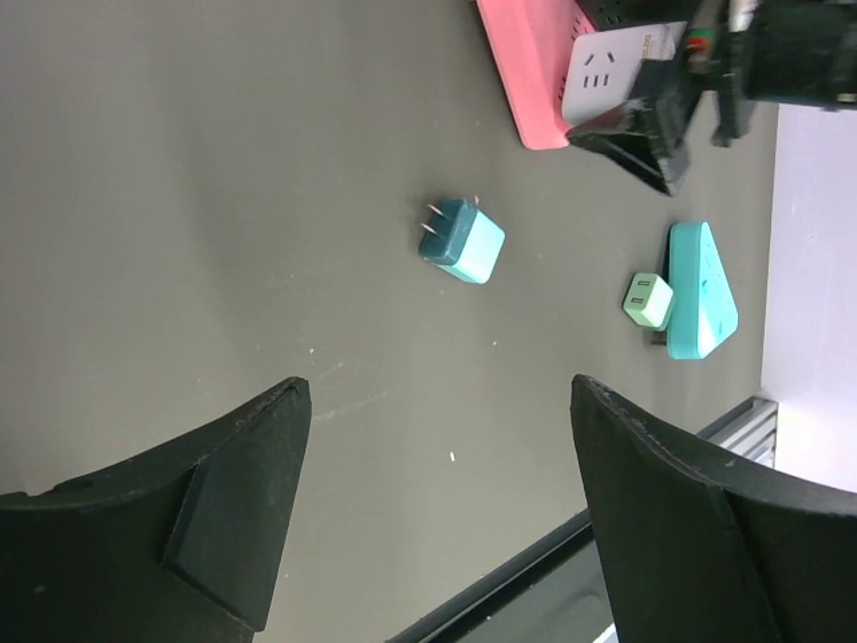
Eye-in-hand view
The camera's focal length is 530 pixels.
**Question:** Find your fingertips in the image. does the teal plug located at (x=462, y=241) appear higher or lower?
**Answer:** The teal plug located at (x=462, y=241) is higher in the image.

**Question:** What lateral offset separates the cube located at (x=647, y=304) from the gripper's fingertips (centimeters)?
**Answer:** Estimate: 19.0 centimeters right.

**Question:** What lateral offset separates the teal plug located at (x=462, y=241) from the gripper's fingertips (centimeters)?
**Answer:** Estimate: 1.4 centimeters right.

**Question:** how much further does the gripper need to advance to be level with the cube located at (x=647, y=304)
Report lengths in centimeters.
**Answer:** 23.9 centimeters from the fingertips.

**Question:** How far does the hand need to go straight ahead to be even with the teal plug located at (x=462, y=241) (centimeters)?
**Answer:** The teal plug located at (x=462, y=241): 17.0 centimeters.

